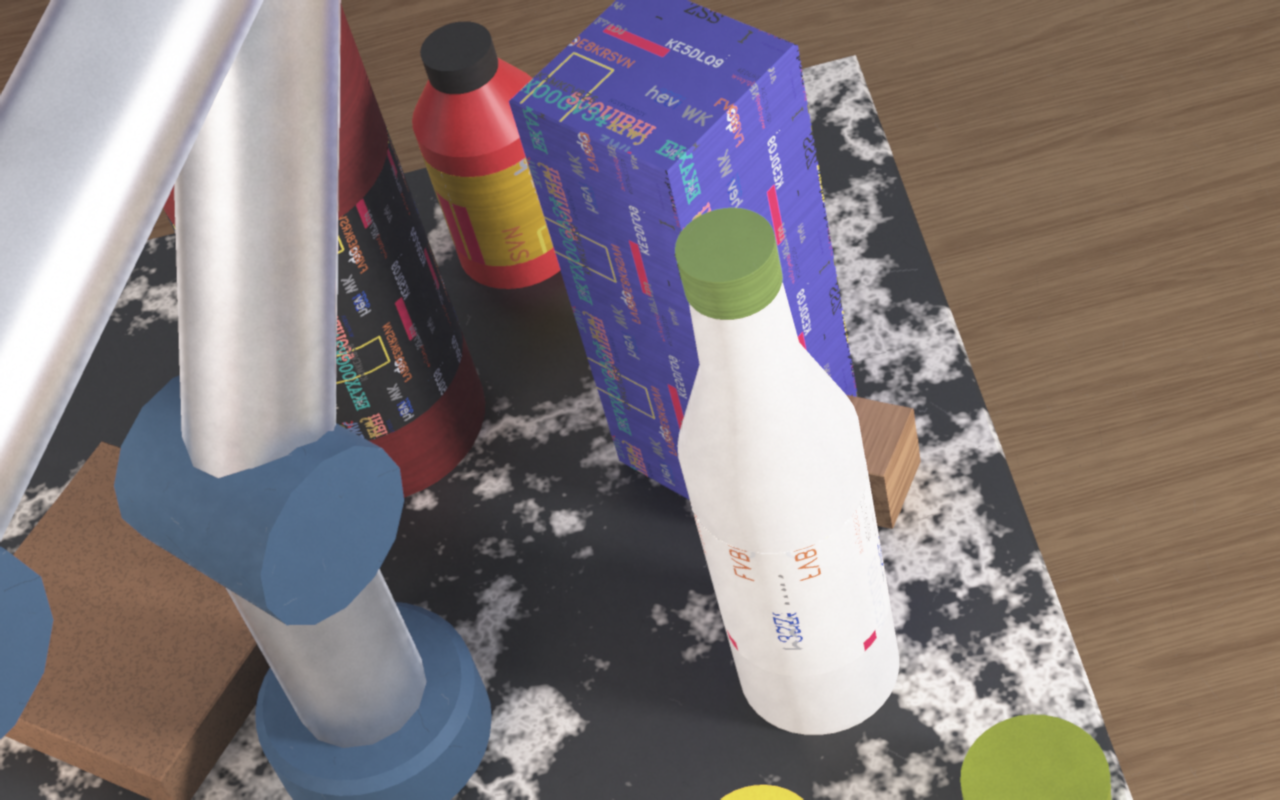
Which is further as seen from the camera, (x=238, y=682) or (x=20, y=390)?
(x=238, y=682)

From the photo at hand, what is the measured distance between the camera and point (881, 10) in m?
2.02

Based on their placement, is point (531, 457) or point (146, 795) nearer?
point (146, 795)

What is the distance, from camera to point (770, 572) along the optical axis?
74.4 cm

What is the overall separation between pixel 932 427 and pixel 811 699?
0.15 metres

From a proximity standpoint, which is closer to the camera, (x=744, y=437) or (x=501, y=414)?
(x=744, y=437)

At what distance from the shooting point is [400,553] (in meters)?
0.91

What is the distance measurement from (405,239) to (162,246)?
0.24m

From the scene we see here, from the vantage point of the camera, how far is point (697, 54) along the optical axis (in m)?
0.76

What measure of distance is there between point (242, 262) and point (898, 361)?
0.34m

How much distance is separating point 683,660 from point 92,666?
0.23 metres

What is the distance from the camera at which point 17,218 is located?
0.54 m

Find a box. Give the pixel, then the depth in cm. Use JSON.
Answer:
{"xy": [656, 163], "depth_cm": 73.4}

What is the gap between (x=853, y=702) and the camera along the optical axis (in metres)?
0.81

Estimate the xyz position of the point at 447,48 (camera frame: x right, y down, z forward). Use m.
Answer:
(-0.079, -0.144, 0.921)

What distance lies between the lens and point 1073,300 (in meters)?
1.77

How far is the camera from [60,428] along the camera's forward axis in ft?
3.25

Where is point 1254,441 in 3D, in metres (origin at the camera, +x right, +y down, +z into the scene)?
(0.450, 0.030, 1.651)
